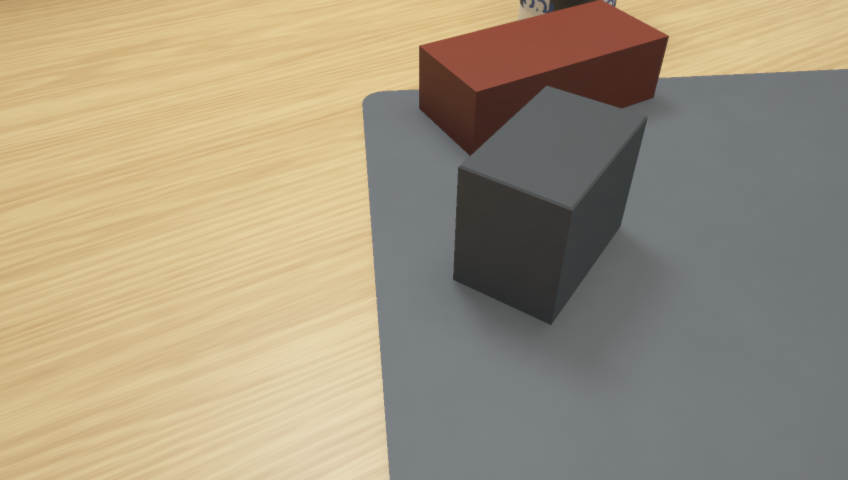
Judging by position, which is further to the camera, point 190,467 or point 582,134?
point 582,134

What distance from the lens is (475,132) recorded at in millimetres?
371

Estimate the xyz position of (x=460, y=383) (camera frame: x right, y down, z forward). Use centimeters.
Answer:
(1.4, 5.5, 26.8)

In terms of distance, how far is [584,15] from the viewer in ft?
1.39

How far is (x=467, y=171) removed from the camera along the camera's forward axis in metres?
0.27

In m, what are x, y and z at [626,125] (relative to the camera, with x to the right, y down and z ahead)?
(0.084, -0.048, 0.291)

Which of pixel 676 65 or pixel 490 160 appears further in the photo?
pixel 676 65

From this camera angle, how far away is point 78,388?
268mm

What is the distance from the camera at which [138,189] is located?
36.3cm

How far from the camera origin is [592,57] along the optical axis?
1.258ft

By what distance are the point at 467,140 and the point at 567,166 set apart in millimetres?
119

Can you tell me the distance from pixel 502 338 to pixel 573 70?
0.17 meters

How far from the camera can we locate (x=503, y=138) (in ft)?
0.93

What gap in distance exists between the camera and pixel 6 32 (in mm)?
501

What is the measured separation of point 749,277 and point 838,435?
0.267 feet

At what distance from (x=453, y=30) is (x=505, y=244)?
277 mm
